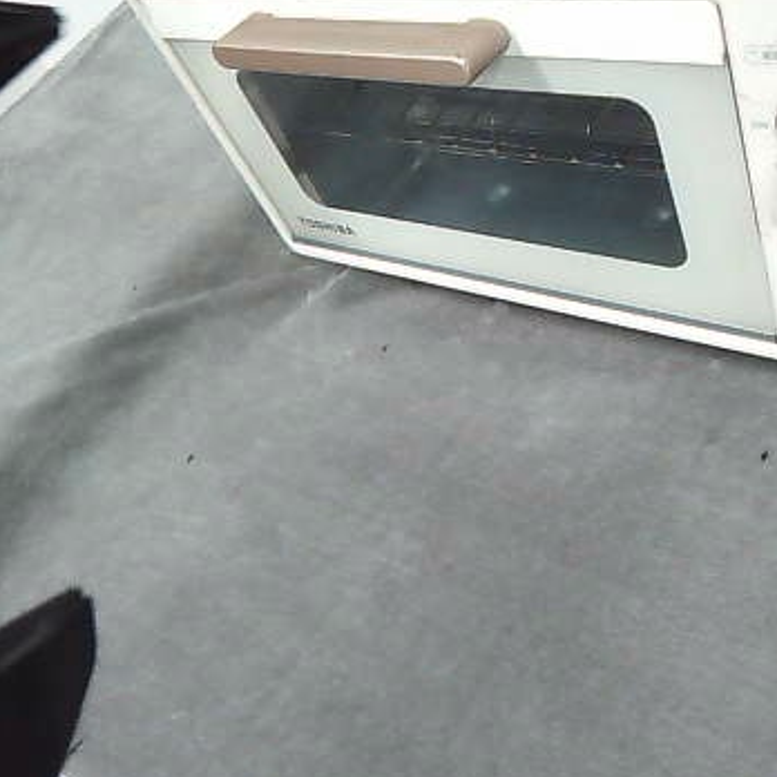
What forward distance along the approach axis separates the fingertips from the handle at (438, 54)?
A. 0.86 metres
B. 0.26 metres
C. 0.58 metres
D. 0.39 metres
B
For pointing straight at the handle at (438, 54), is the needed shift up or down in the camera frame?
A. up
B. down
A
